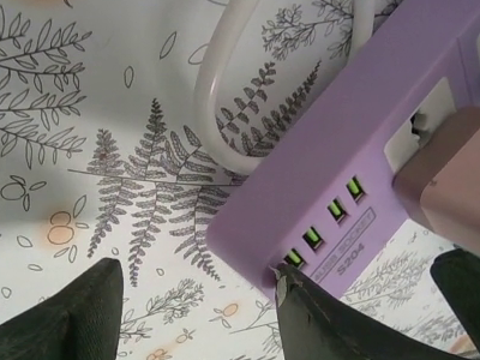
How far the fingers are from the purple power strip? Answer in a sentence. -> The straight-line distance between the gripper tips and the purple power strip is 10.7cm.
